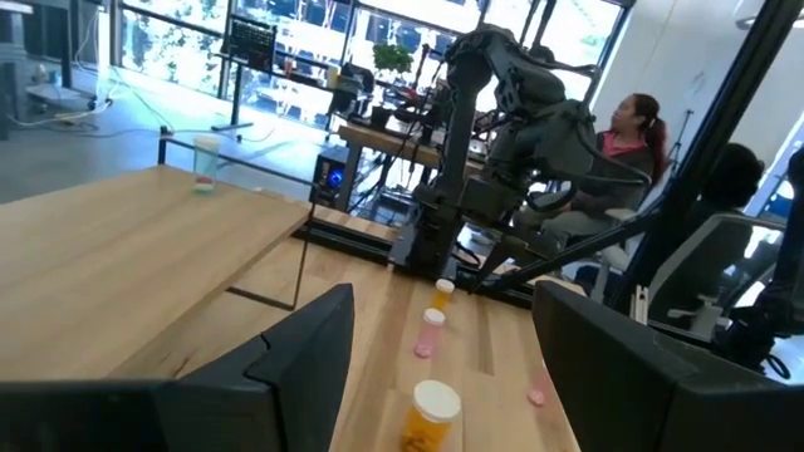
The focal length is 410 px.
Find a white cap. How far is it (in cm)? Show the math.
Location: (436, 399)
Endpoints: (413, 401), (460, 401)
Size in pixels = 460 - 413 = 47 px
Real size ≈ 4.6 cm
Distance = focal length * real size / size in pixels = 410 * 4.6 / 47 = 40.1 cm
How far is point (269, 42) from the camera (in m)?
3.633
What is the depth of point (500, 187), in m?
0.456
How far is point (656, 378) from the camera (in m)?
0.061
